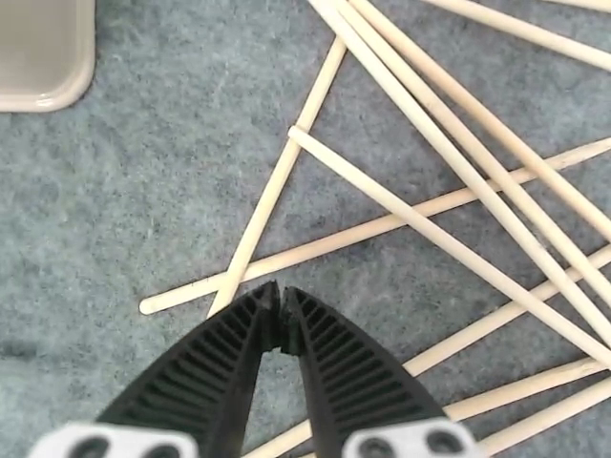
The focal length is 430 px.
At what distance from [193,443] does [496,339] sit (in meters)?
0.13

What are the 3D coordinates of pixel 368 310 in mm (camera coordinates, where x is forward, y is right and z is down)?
(163, 25, 32)

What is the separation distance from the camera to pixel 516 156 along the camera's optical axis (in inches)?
6.66

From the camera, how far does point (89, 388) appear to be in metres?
0.16

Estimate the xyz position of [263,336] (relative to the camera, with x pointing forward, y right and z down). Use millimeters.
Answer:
(117, -10, 30)

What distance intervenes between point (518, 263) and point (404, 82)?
0.08 metres

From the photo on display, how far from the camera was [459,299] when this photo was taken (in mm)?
164

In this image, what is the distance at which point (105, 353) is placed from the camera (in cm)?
15.8

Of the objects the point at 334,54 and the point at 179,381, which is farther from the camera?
the point at 334,54

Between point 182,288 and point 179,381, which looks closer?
point 179,381

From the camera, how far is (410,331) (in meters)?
0.16

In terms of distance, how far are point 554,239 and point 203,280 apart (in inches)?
5.15

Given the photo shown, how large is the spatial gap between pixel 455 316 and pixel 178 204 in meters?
0.11

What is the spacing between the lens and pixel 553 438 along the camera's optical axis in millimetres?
160

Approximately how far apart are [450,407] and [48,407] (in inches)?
5.70

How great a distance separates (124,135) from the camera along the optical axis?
0.545 ft

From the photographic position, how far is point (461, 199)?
165 mm

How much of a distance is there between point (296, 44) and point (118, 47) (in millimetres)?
69

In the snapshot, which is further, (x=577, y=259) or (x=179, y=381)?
(x=577, y=259)

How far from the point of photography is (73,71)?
16.2 cm

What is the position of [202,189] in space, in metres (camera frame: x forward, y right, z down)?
(0.165, -0.038, -0.013)
